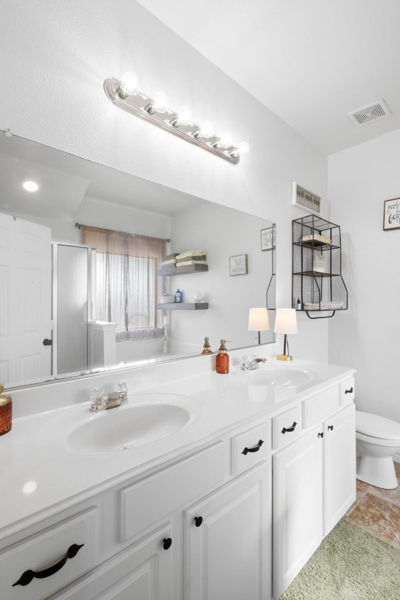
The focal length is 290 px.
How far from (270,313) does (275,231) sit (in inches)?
23.8

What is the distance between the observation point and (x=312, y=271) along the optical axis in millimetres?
2295

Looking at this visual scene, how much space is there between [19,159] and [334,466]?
2.02 metres

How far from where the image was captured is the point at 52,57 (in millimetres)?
1089

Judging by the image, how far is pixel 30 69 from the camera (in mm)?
1043

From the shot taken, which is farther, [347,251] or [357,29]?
[347,251]

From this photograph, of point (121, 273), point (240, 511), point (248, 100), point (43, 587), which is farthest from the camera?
point (248, 100)

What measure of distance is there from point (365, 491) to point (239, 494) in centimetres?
148

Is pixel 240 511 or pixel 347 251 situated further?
pixel 347 251

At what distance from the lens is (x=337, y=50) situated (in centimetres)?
162

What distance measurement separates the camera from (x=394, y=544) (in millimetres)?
1524

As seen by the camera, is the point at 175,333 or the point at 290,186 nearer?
the point at 175,333

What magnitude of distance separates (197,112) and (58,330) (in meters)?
1.36

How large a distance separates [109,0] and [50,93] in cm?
58

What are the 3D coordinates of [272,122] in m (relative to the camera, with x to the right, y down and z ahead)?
(0.53, -1.30, 2.10)

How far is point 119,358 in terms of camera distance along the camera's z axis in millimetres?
1291

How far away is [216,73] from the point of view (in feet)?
5.61

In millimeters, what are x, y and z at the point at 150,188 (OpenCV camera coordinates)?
(-240, -537, 1390)

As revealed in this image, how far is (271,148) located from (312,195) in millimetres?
607

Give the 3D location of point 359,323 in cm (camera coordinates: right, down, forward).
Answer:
(141, 21, 254)

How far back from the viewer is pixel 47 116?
1081 mm

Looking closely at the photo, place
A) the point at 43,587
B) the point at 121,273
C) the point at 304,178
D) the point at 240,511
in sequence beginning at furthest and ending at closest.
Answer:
1. the point at 304,178
2. the point at 121,273
3. the point at 240,511
4. the point at 43,587

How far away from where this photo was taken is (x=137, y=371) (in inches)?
51.9
